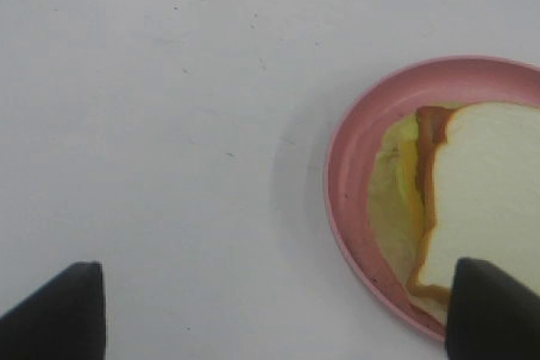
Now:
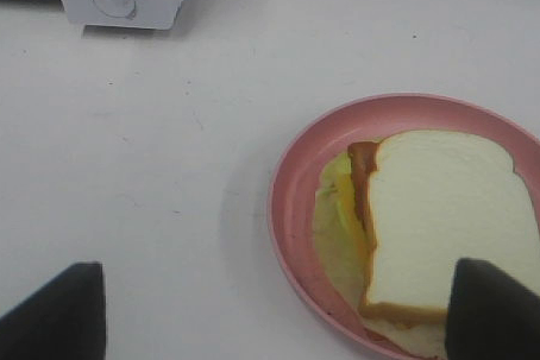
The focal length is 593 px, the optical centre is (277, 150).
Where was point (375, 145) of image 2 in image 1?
[447, 113]
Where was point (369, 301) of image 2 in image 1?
[420, 281]
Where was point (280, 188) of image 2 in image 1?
[339, 144]
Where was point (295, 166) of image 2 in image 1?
[358, 123]
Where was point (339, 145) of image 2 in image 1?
[408, 105]
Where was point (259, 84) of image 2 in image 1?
[330, 26]
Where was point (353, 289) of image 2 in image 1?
[403, 262]
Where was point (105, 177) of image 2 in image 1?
[162, 109]
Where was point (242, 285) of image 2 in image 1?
[288, 239]
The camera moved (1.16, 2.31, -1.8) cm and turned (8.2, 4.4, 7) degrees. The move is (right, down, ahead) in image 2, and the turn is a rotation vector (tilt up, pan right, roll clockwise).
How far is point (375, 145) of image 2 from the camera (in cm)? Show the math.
In image 1: (447, 113)
Lens distortion: small
With the camera's turn undone = (447, 113) rotated by (-8.2, -4.4, -7) degrees = (398, 180)
Disparity in y = 180 - 145 = 35 px
Pixels from centre = 180 - 150 = 30 px
Depth = (focal length * move down - pixels from centre * move ahead) / disparity = (593 * 2.31 - 30 * (-1.8)) / 35 = (1369.83 - (-54)) / 35 = 1423.83 / 35 = 40.7 cm
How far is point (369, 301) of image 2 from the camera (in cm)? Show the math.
In image 1: (420, 281)
Lens distortion: small
With the camera's turn undone = (420, 281) rotated by (-8.2, -4.4, -7) degrees = (398, 354)
Disparity in y = 354 - 301 = 53 px
Pixels from centre = 354 - 150 = 204 px
Depth = (focal length * move down - pixels from centre * move ahead) / disparity = (593 * 2.31 - 204 * (-1.8)) / 53 = (1369.83 - (-367.2)) / 53 = 1737.03 / 53 = 32.8 cm
